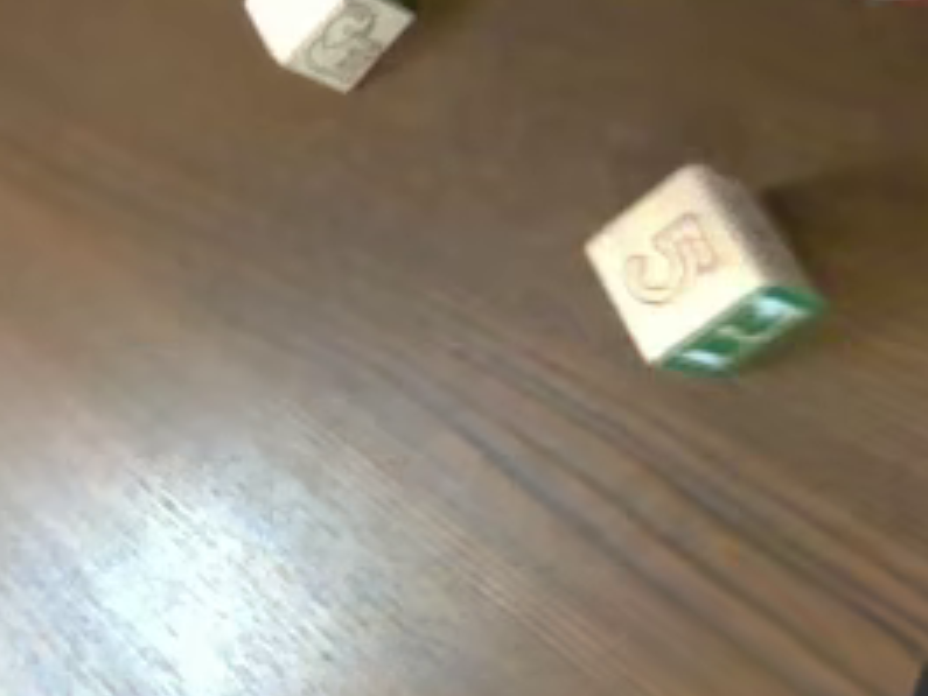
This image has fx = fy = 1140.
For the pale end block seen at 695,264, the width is 3.5 cm.
